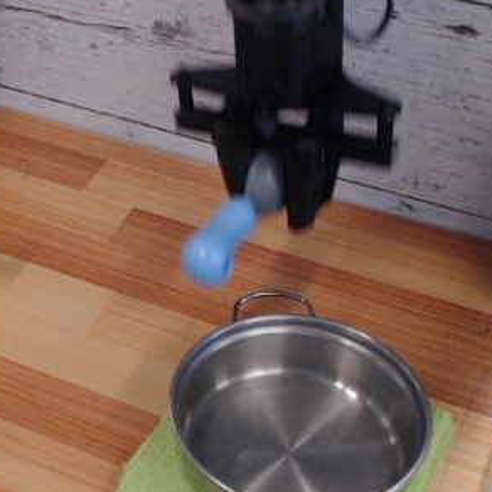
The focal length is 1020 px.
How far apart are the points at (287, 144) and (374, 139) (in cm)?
4.0
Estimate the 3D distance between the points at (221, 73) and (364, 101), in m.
0.07
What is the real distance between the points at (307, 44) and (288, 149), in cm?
5.2
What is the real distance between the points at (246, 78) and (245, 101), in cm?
1.2
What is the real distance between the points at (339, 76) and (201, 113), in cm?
6.3
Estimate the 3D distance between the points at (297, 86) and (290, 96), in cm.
0.6
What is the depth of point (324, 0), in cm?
39.8
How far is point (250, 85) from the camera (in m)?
0.43
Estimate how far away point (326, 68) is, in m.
0.44
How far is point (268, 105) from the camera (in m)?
0.43
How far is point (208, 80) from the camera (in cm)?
44.9
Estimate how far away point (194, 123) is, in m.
0.47
